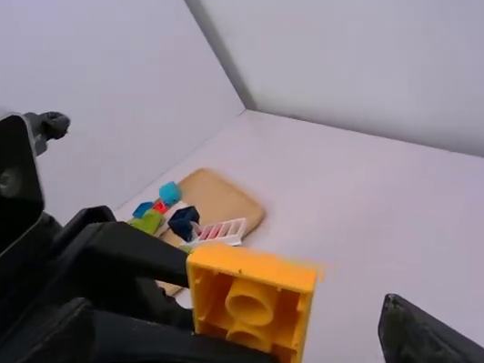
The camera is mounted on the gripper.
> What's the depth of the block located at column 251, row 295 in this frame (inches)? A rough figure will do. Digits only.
4
